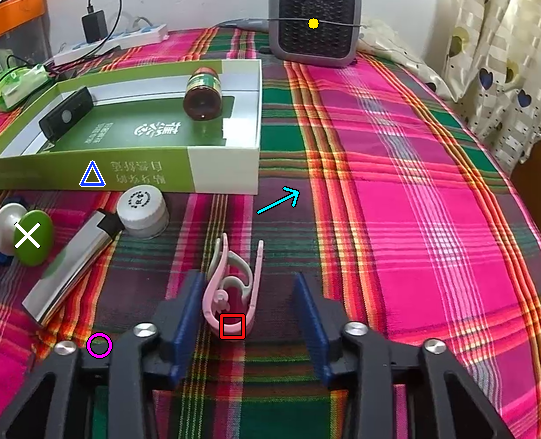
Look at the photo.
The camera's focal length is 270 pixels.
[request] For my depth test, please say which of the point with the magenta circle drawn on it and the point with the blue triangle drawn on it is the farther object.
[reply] I'd go with the point with the blue triangle drawn on it.
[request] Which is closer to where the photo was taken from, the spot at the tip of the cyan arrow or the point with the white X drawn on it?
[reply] Going with the point with the white X drawn on it.
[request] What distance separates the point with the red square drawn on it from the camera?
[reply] It's about 99 millimetres away.
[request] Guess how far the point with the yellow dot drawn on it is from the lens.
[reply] Estimated at 266 millimetres.
